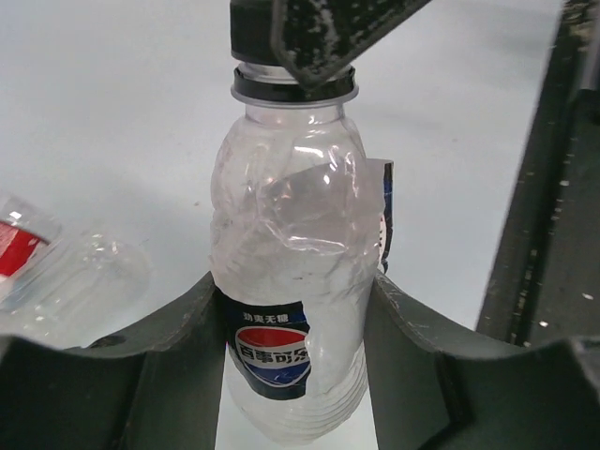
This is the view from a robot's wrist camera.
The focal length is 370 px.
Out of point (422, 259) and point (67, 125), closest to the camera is point (422, 259).
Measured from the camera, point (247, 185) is 9.5 cm away.
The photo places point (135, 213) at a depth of 33.3 cm.
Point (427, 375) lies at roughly 7.0 cm from the camera.
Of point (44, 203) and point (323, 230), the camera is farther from point (44, 203).
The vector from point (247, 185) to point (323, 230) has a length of 2.3 cm.
